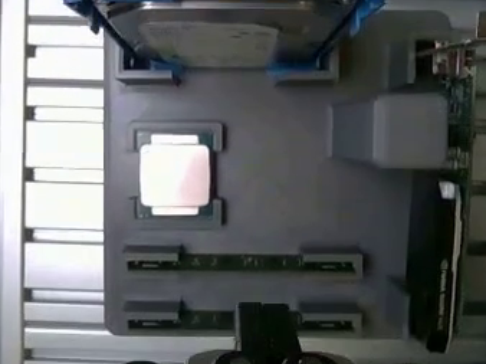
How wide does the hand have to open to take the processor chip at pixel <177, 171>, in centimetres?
about 4.3 cm
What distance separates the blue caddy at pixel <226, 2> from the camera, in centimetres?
about 20.9 cm
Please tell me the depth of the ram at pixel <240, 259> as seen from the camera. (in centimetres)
about 35.6 cm
